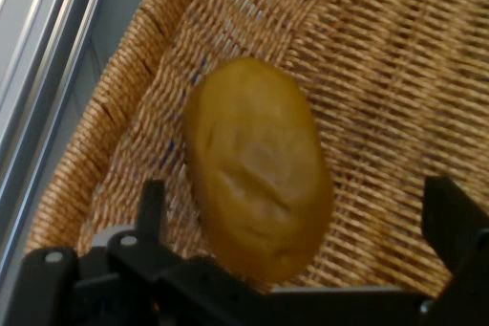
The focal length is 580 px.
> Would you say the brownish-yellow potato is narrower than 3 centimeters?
No
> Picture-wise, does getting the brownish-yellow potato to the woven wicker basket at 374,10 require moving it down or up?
Up
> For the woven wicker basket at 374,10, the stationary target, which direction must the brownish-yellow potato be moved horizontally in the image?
Right
